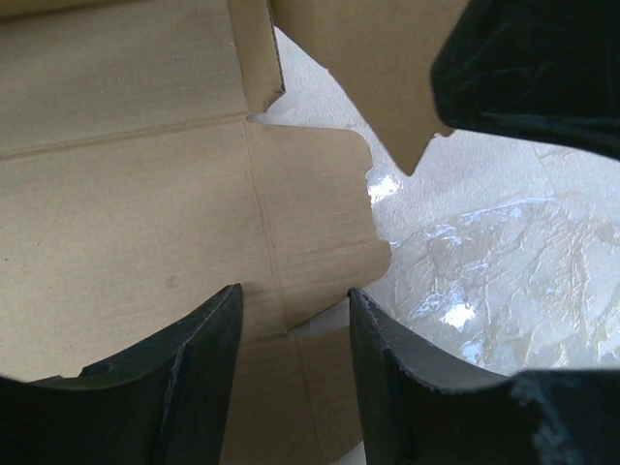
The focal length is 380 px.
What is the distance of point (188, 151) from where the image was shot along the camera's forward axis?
0.158m

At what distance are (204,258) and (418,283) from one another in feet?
0.296

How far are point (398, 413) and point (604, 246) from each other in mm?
165

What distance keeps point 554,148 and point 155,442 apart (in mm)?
203

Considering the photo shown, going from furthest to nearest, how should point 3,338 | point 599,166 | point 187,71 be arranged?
point 599,166
point 187,71
point 3,338

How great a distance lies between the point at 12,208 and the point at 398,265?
0.158 m

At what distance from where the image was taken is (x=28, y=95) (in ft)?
0.503

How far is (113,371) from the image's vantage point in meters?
0.072

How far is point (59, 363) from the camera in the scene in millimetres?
140

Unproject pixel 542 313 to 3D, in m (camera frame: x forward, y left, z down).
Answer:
(0.166, -0.100, 0.035)

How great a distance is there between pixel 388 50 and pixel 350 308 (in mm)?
95

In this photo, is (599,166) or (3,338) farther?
(599,166)

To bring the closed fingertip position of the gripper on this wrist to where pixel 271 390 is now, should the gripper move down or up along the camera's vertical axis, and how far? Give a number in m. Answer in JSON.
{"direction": "down", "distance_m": 0.036}

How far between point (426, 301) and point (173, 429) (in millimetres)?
116

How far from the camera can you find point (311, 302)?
15.4 cm

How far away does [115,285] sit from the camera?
0.479 ft

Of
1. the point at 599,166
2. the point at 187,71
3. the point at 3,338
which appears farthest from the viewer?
the point at 599,166

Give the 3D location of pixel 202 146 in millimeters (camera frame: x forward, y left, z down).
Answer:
(159, 48, -38)

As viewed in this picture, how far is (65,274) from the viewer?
0.474 feet

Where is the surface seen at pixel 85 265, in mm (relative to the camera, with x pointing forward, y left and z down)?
(146, 90, 12)

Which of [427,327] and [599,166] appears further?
[599,166]

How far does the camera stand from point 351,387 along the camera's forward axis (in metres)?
0.150

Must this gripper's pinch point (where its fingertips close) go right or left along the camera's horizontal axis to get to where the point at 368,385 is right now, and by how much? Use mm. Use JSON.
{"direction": "right", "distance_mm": 22}

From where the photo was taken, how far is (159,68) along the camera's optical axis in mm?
163

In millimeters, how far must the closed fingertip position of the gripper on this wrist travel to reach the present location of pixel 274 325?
14

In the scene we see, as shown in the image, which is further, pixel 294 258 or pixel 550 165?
pixel 550 165

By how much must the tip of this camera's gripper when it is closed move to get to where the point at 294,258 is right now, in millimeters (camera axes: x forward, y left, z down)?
(8, 1, -15)
